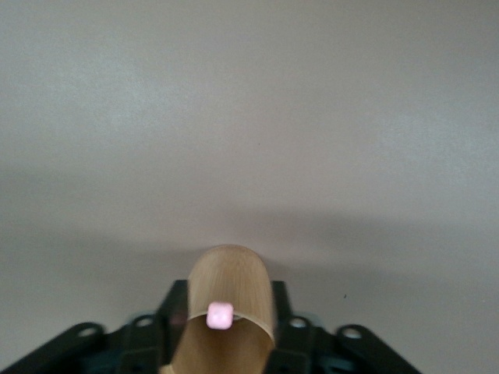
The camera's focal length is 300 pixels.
> How about the pink chopstick, does it exceed 3 cm across? True or false?
false
> Where along the depth axis is the pink chopstick, counting from the camera?
about 15.6 cm
